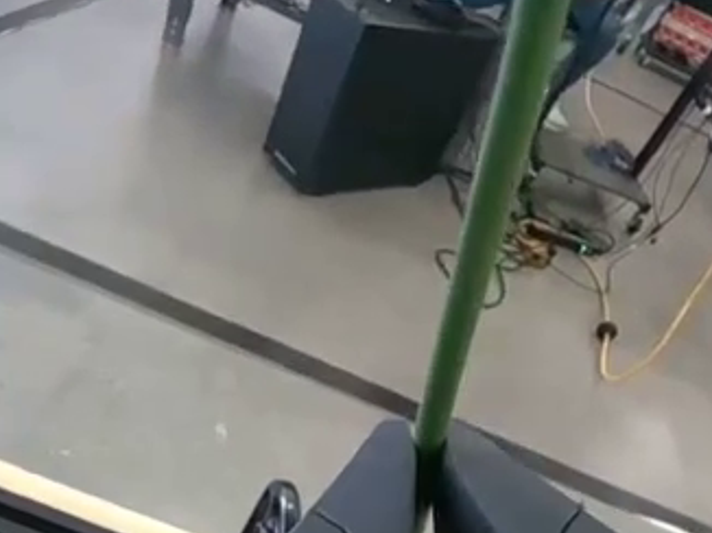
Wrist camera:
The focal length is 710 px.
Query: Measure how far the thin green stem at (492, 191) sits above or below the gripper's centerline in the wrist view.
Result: 4.2 centimeters up
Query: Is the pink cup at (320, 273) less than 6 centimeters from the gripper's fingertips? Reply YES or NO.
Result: Not visible
